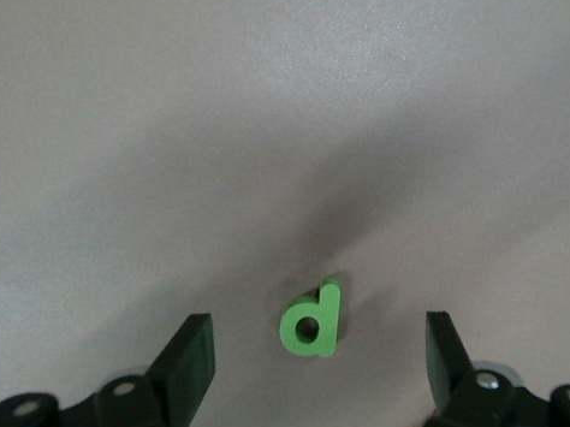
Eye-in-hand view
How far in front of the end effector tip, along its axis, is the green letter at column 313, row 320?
37mm
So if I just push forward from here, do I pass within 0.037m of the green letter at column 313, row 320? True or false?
true
